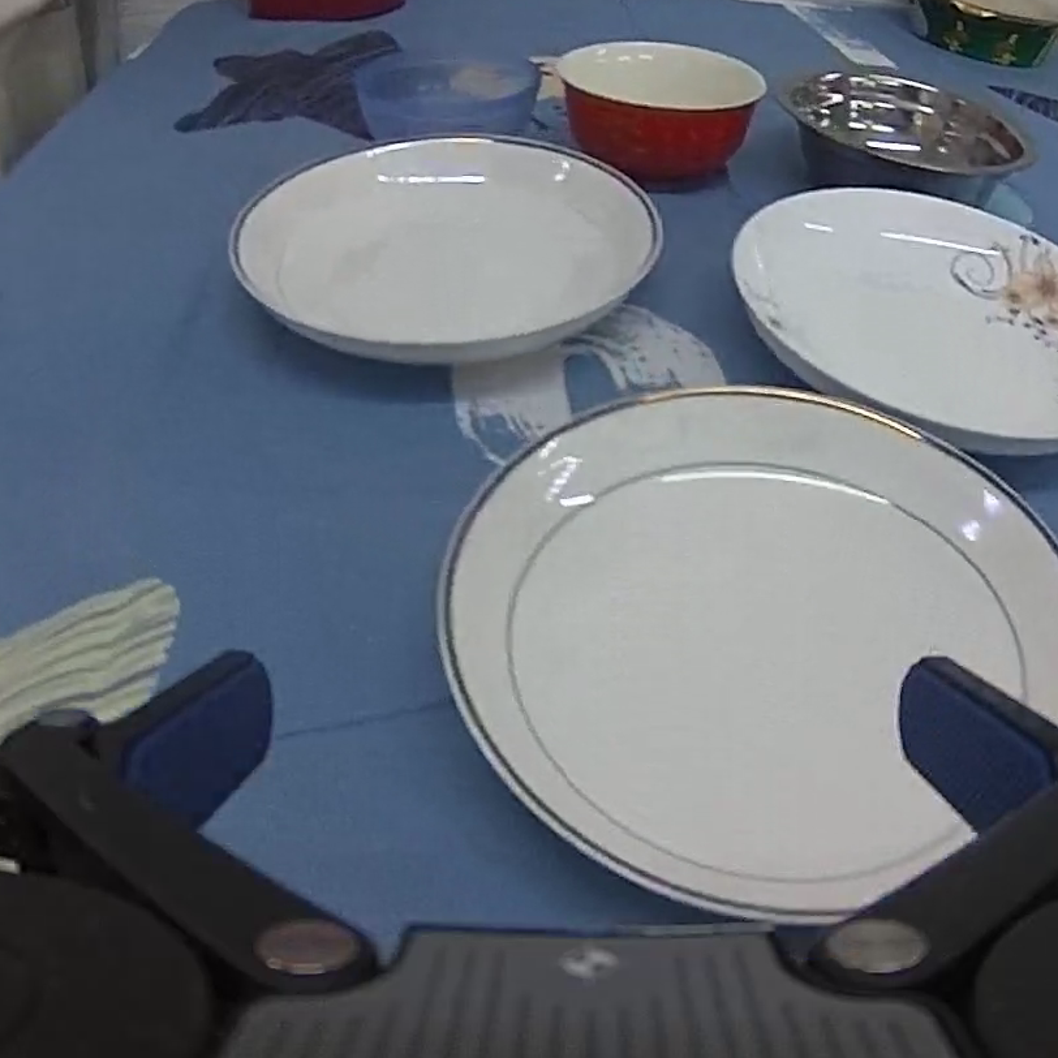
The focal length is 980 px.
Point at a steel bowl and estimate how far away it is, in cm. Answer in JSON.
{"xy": [867, 111], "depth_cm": 52.4}
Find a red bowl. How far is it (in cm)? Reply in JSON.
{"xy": [657, 111], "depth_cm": 44.1}
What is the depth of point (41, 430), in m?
0.317
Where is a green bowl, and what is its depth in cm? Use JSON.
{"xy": [946, 16], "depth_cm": 76.3}
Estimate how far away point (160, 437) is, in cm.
31.9
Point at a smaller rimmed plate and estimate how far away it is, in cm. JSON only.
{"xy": [433, 252], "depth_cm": 41.2}
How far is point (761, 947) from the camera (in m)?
0.060
